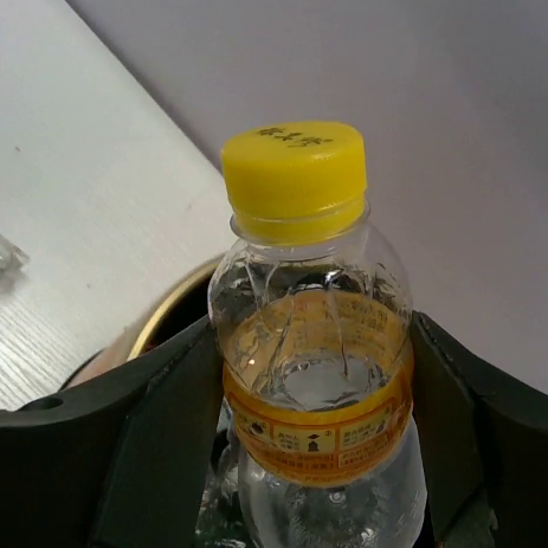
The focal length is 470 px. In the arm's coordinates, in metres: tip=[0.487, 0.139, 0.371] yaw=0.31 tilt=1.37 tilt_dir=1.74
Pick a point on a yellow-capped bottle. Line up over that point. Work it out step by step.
Yellow-capped bottle: at (309, 296)
Spot straight below the gripper: (320, 322)
Gap right in the image ~ -0.020 m
Gap up in the image ~ -0.004 m
Image right, in the arm's axes = (cos(yaw), sin(yaw)) = (cos(0.31), sin(0.31)) = (0.952, 0.305)
Image up, in the arm's axes = (-sin(yaw), cos(yaw)) = (-0.305, 0.952)
Move = gap right * image right + gap up * image up = -0.020 * (0.952, 0.305) + (-0.004) * (-0.305, 0.952) = (-0.018, -0.010) m
New position = tip + move = (0.487, 0.139) + (-0.018, -0.010) = (0.469, 0.129) m
Distance to move = sqrt((-0.018)**2 + (-0.010)**2) = 0.021 m
Already lined up (within 0.02 m)? 0.021 >= 0.02, so no
